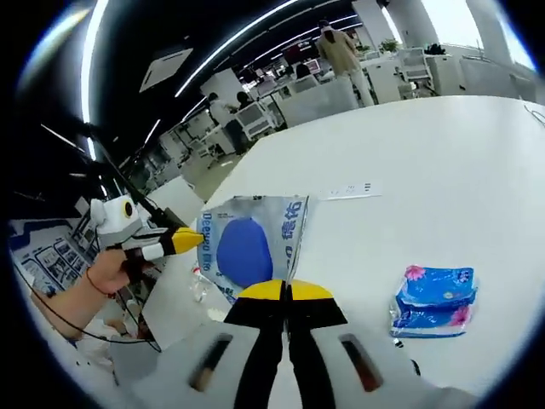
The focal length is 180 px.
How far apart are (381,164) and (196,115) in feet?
19.003

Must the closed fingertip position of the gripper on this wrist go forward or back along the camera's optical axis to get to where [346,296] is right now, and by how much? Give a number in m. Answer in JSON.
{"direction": "forward", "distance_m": 0.117}

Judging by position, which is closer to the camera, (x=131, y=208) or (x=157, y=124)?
(x=131, y=208)

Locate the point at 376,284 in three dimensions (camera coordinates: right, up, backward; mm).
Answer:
(149, -137, -233)

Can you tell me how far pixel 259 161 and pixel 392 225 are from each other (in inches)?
26.68

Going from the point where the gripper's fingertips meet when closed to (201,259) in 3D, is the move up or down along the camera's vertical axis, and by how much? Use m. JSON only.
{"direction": "down", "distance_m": 0.038}

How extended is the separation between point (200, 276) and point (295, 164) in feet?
1.582

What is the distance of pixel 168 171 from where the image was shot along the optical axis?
259.4 cm

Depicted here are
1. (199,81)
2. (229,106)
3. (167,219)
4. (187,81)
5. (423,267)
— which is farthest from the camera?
(199,81)

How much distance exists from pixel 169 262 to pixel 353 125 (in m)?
0.938

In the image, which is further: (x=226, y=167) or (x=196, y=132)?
(x=196, y=132)

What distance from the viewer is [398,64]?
1.745 metres

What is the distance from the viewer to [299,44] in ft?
7.431

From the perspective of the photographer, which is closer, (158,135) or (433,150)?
(433,150)

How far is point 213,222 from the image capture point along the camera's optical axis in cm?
24.1

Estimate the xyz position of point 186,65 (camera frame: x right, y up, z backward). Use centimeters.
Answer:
(-235.6, 324.7, -300.9)

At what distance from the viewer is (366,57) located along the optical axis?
8.669 ft

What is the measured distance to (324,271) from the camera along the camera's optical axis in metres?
0.301

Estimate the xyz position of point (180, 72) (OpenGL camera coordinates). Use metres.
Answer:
(-2.582, 3.184, -3.189)

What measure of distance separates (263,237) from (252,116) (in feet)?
9.752

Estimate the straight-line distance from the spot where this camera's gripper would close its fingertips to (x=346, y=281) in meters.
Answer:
0.187

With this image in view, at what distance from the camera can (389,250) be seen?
0.259m

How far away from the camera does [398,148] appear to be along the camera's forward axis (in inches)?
16.58

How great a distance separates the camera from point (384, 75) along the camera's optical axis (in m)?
1.961

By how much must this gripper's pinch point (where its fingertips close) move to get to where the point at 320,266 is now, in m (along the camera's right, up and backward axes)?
(0.059, -0.071, -0.184)

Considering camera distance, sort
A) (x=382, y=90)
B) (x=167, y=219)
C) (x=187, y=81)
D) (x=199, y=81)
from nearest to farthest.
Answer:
(x=167, y=219) → (x=382, y=90) → (x=187, y=81) → (x=199, y=81)

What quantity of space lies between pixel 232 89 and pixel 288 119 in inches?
195.81
